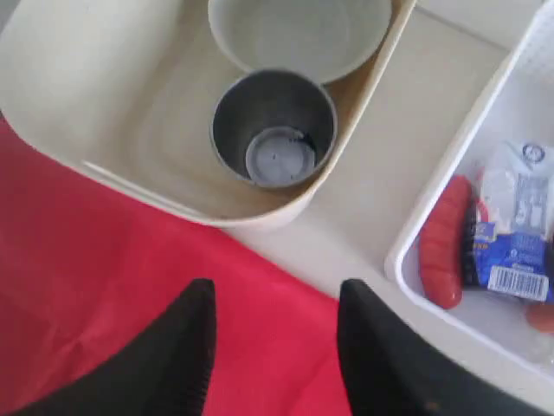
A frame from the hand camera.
What about the sausage at (444, 245), within 100 millimeters of the jaw tips? Answer: No.
What about the milk carton at (517, 247), within 400 millimeters of the jaw tips? Answer: Yes.
What about the steel cup at (274, 129), within 110 millimeters of the jaw tips? Answer: No.
